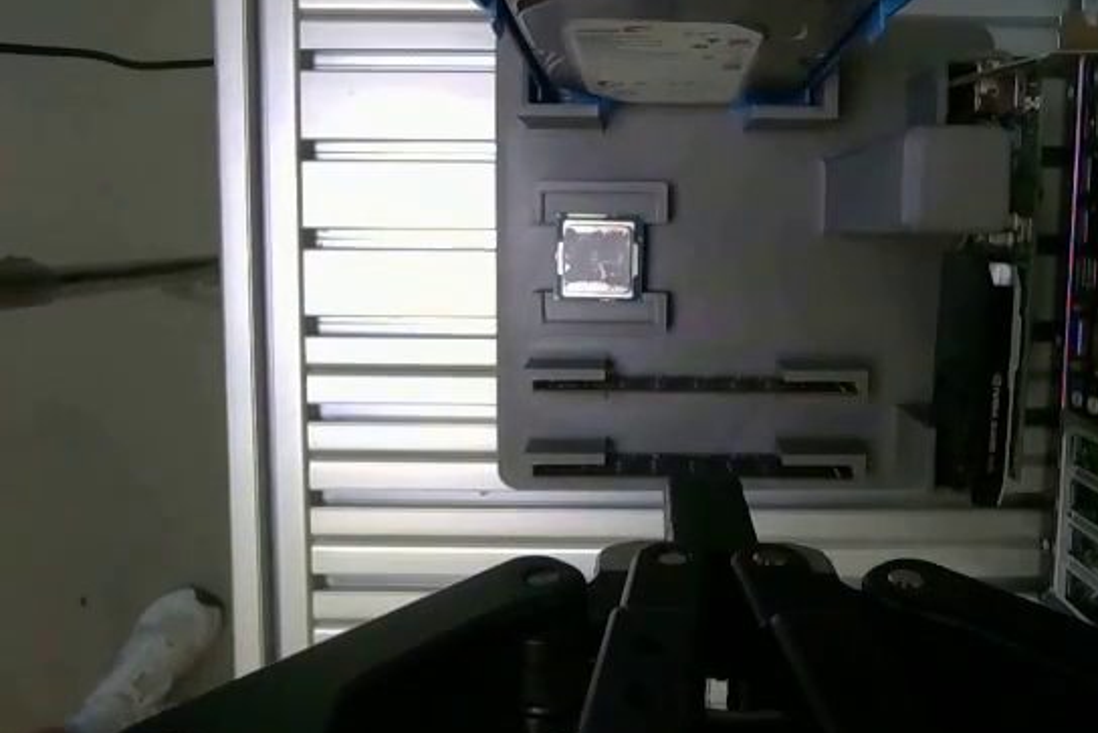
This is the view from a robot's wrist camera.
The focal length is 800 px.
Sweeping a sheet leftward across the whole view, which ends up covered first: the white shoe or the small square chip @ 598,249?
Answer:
the small square chip
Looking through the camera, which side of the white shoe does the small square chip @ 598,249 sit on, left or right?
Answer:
right
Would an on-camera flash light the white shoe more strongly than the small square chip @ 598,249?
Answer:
no
